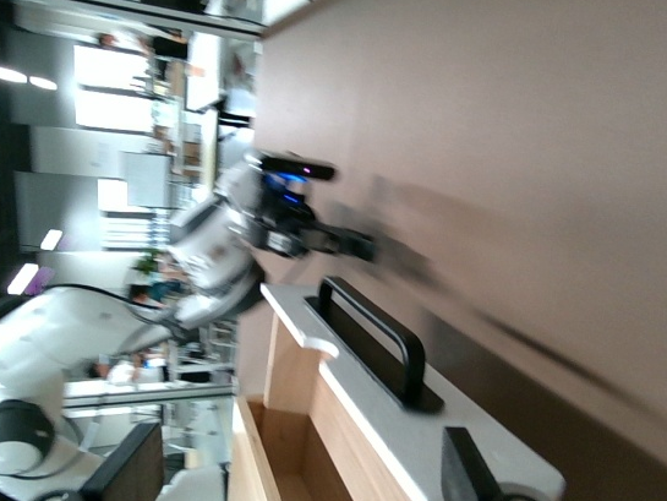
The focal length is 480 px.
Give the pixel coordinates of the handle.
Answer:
(373, 336)

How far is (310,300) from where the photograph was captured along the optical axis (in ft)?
1.352

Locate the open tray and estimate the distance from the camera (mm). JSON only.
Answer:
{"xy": [299, 458], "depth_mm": 532}

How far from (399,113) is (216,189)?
25.8 centimetres

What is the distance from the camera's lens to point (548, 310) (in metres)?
0.368

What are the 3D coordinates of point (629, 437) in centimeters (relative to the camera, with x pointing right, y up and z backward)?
(19.4, -12.3, -30.2)

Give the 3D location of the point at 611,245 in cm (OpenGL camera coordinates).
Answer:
(18.9, 0.3, -31.9)

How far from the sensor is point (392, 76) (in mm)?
621

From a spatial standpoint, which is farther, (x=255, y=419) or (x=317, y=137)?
(x=317, y=137)

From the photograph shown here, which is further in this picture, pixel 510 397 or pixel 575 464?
pixel 510 397

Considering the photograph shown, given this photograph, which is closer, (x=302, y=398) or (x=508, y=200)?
(x=508, y=200)

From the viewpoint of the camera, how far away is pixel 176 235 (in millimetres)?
617

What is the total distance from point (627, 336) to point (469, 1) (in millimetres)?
350

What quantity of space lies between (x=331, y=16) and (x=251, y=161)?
396mm

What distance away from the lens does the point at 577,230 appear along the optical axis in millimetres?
346

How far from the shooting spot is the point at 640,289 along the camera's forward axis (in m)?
0.298

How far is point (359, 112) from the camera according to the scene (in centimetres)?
71.4

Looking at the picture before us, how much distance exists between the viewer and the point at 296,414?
1.713 ft

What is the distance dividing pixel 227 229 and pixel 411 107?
0.277 metres
